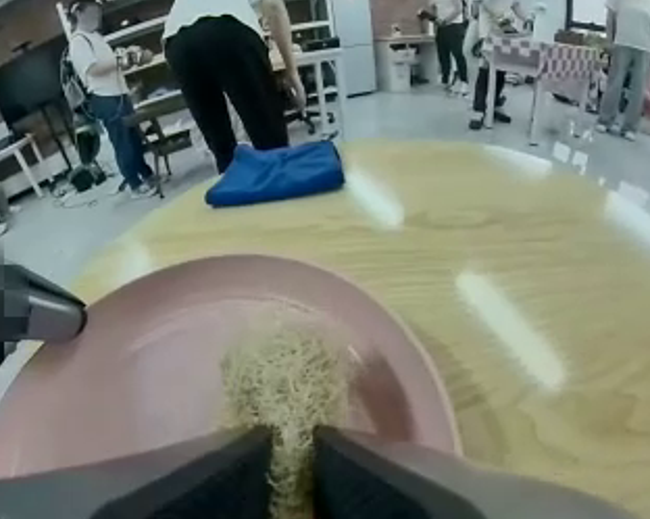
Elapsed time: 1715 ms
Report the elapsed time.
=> 1715 ms
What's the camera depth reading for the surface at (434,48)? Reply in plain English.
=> The surface at (434,48) has a depth from the camera of 420.7 cm.
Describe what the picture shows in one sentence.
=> A gripper holds a pale, fibrous scrubber over a pink plate on a wooden table, with a blue cloth near the far edge and several people standing in the room behind.
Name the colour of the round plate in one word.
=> Pink
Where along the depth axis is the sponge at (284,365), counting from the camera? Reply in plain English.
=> The estimated depth of the sponge at (284,365) from the camera is 11.4 cm.
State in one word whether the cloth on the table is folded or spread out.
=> Folded
